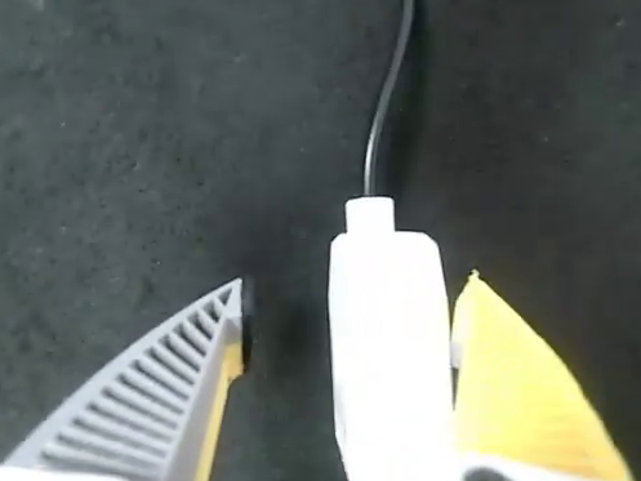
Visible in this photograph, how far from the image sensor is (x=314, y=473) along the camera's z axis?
14.6 centimetres

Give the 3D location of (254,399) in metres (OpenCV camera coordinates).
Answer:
(-0.016, 0.038, 0.144)

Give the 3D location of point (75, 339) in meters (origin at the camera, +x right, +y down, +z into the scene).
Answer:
(-0.059, 0.024, 0.139)

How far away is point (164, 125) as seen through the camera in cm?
14.2

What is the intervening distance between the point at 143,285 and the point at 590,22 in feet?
0.434

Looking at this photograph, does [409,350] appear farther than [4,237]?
No

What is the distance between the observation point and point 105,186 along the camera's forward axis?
5.51 inches

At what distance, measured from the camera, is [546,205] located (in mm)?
153

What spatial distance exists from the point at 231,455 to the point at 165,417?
60 millimetres

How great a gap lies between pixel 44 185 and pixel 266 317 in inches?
2.48

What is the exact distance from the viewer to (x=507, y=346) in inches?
4.24

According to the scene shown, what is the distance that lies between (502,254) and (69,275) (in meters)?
0.107

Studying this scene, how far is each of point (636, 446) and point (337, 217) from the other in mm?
95

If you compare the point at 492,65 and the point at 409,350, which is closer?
the point at 409,350

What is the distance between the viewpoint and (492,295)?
123 mm

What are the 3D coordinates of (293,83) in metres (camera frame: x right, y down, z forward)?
(-0.007, -0.040, 0.145)

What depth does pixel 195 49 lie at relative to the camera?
0.143 meters

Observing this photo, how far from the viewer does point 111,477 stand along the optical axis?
0.075m

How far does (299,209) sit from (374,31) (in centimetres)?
4.9

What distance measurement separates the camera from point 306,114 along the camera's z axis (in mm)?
146
